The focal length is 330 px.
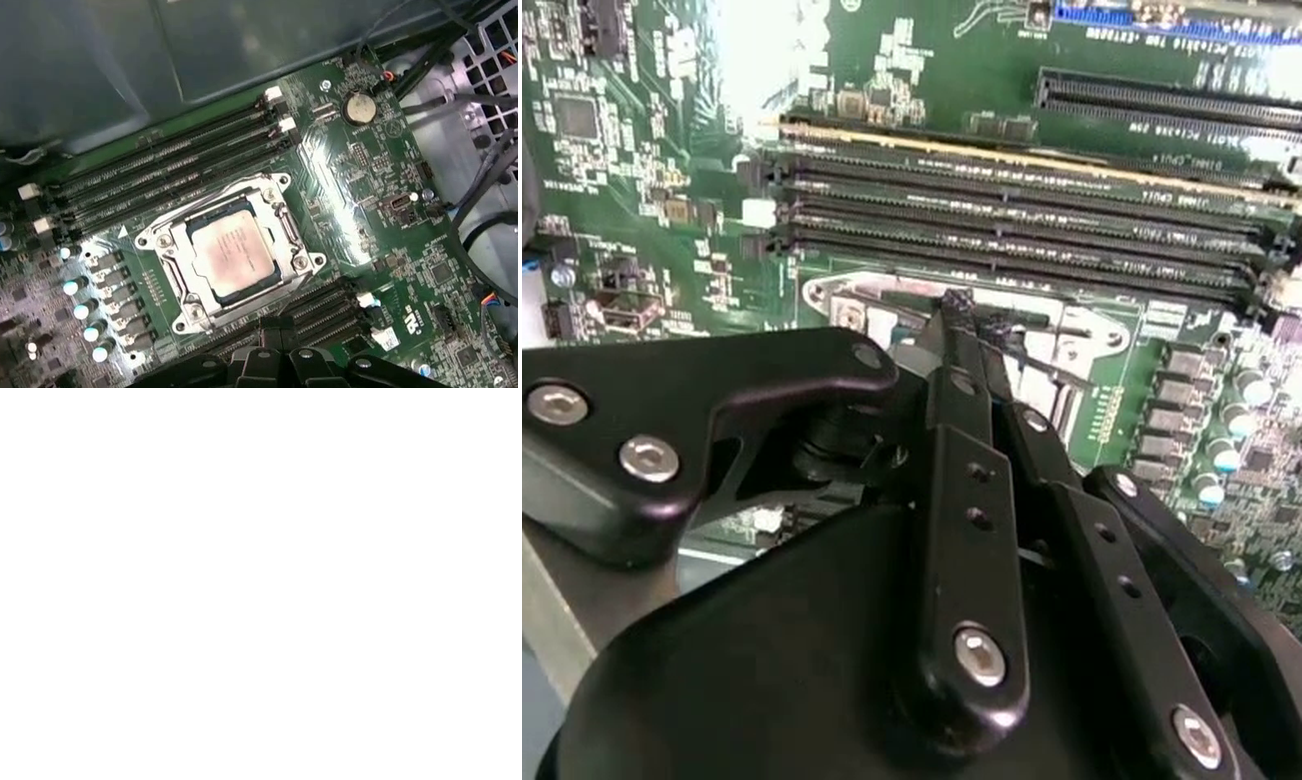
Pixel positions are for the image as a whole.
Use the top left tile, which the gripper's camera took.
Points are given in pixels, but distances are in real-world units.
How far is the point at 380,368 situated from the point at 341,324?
110 mm

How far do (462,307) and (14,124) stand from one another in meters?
0.28

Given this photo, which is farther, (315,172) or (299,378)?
(315,172)

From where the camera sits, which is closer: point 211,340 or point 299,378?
point 299,378

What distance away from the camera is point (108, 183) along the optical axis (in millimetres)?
197

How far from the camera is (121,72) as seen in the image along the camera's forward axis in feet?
0.45

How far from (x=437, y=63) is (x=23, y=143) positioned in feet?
0.91

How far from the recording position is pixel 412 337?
21.6 cm

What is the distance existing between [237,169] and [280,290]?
0.261 feet

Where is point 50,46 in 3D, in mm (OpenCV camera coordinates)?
(-67, -47, 107)

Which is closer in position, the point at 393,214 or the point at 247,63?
the point at 247,63

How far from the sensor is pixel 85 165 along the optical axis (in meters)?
0.20

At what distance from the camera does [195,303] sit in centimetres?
19.6

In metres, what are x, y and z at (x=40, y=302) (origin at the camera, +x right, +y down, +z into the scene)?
(-0.126, 0.063, 0.189)

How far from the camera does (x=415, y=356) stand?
0.21m

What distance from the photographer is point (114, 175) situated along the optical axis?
19.8cm

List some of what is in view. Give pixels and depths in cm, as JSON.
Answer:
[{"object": "bare green motherboard", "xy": [351, 213], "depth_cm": 21.7}, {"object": "cpu cover", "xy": [280, 215], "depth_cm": 20.4}]

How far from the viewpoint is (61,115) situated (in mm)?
153
